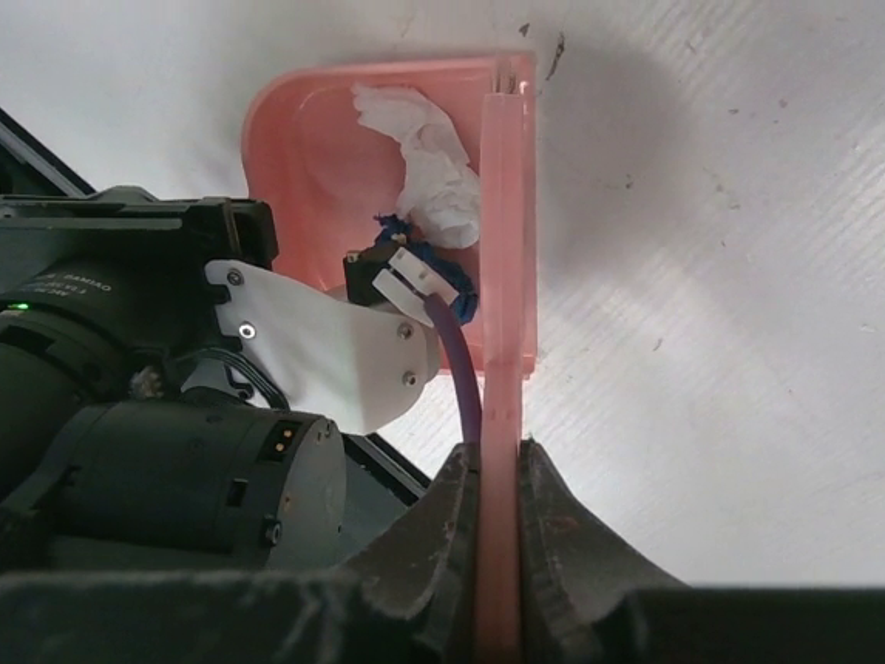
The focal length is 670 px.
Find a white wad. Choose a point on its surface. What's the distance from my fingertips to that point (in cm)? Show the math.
Where the fingertips would meet: pixel (492, 446), depth: about 14.9 cm
White wad: pixel (430, 155), depth: about 27.8 cm
Ahead = object depth - fingertip depth = 27.8 - 14.9 = 12.9 cm
Right of the fingertips: about -2.7 cm
Down from the fingertips: about -10.7 cm
Distance = sqrt(ahead^2 + right^2 + down^2) = sqrt(12.9^2 + (-2.7)^2 + (-10.7)^2) = 17.0 cm
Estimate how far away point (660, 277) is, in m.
0.283
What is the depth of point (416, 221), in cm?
29.2
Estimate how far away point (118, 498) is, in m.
0.139
